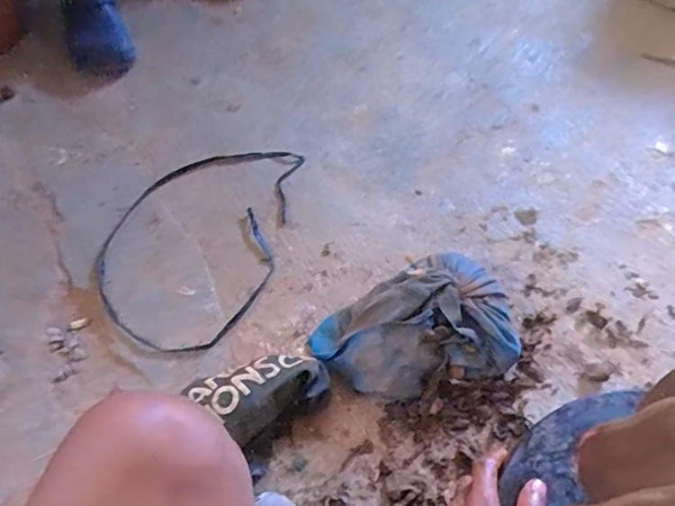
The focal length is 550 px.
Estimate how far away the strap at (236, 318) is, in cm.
77.0
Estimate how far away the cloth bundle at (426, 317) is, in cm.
63.3
